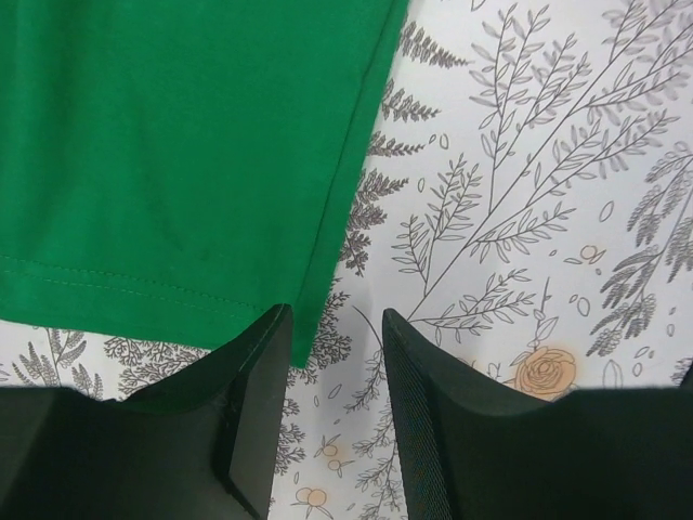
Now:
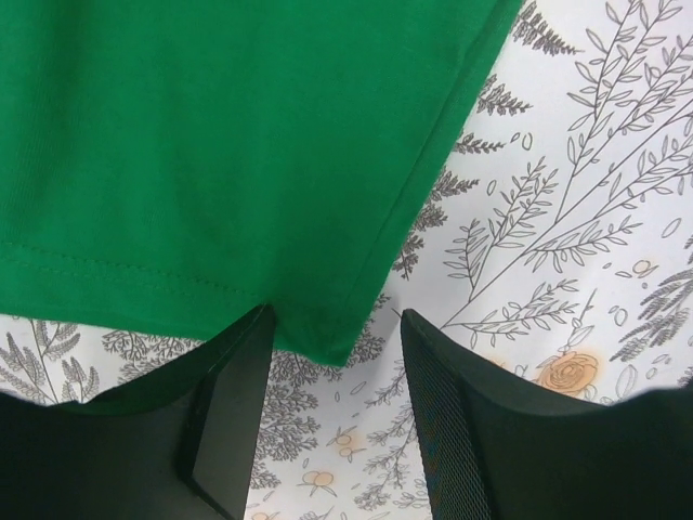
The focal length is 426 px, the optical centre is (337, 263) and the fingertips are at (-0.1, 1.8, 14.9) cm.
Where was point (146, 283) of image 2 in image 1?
[130, 290]
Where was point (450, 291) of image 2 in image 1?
[405, 287]
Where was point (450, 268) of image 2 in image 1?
[400, 263]
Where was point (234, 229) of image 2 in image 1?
[198, 237]
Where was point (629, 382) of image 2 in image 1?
[616, 381]
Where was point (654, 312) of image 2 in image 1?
[618, 300]
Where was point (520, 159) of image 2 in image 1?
[441, 158]
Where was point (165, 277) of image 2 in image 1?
[143, 284]
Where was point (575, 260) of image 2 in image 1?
[519, 249]
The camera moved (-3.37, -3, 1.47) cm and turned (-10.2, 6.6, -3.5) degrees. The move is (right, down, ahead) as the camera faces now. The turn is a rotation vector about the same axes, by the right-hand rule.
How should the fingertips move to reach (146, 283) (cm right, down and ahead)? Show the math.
Match in image 1: (130, 290)
Lens distortion: small
Corrected for the turn = (130, 290) rotated by (10.2, -6.6, 3.5) degrees = (65, 198)
Shift in y = 198 - 283 = -85 px
Pixels from centre = 198 - 263 = -65 px
Depth = (focal length · move down - pixels from centre · move ahead) / shift = (426 · (-3) - (-65) · 1.47) / (-85) = (-1278 - (-95.55)) / (-85) = -1182.45 / (-85) = 13.9 cm
Right of the camera = (x - centre x) · depth / focal length = (146 - 337) · 13.9 / 426 = -6.2 cm
Down from the camera = (y - centre y) · depth / focal length = (283 - 263) · 13.9 / 426 = 0.7 cm
From the fingertips = (right, down, depth) - fingertips = (-6.2, 0.7, 13.9) - (-0.1, 1.8, 14.9) = (-6.1, -1.1, -1.0) cm
Would closing now pinch that exact spot? no
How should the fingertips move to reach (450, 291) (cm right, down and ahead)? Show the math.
Match in image 1: (405, 287)
Lens distortion: small
Corrected for the turn = (405, 287) rotated by (10.2, -6.6, 3.5) degrees = (356, 214)
Shift in x = 356 - 450 = -94 px
Pixels from centre = 356 - 337 = 19 px
Depth = (focal length · move right - pixels from centre · move ahead) / shift = (426 · (-3.37) - 19 · 1.47) / (-94) = (-1435.62 - 27.93) / (-94) = -1463.55 / (-94) = 15.6 cm
Right of the camera = (x - centre x) · depth / focal length = (450 - 337) · 15.6 / 426 = 4.1 cm
Down from the camera = (y - centre y) · depth / focal length = (291 - 263) · 15.6 / 426 = 1.0 cm
From the fingertips = (right, down, depth) - fingertips = (4.1, 1.0, 15.6) - (-0.1, 1.8, 14.9) = (4.2, -0.8, 0.7) cm
Would closing now pinch that exact spot? maybe
